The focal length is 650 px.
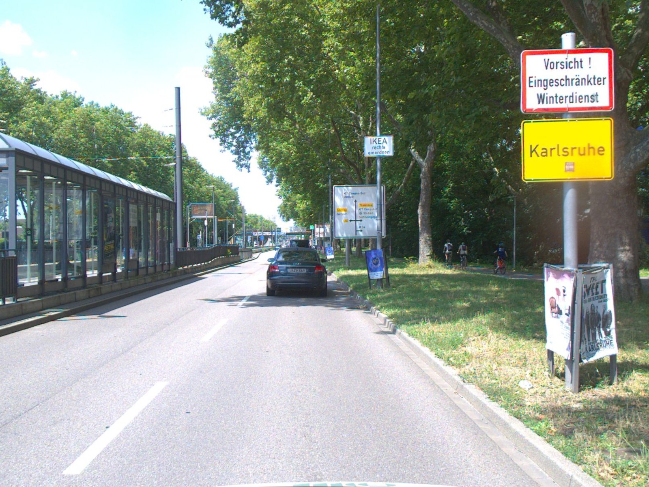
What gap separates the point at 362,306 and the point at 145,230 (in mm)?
9575

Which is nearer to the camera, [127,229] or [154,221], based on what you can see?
[127,229]

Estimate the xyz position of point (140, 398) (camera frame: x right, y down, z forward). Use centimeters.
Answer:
(-190, 154, 676)

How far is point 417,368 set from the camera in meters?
8.62

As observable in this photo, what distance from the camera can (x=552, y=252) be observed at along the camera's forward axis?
48837 mm

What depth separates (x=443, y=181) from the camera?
61396 mm

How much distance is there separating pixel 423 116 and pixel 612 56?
60.7ft

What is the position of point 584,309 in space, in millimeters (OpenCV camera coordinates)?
(5222, 1264, 13279)

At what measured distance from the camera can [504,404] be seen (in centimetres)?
641

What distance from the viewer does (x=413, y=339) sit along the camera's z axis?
10.6 meters

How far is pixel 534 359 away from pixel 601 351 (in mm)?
1157

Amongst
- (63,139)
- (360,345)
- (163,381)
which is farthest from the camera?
(63,139)

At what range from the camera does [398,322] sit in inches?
487

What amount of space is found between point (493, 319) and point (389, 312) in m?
2.70

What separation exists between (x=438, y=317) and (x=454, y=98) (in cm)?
893

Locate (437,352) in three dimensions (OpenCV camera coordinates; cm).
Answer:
(157, 144, 915)

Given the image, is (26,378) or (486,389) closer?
(486,389)

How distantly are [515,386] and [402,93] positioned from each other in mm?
17245

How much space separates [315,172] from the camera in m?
55.5

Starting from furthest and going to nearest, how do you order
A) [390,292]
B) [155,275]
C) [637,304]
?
[155,275] > [390,292] > [637,304]

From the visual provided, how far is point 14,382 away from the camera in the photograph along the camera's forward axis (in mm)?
7503

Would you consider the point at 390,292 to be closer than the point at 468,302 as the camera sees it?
No

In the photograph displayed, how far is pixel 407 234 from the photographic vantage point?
7802 cm
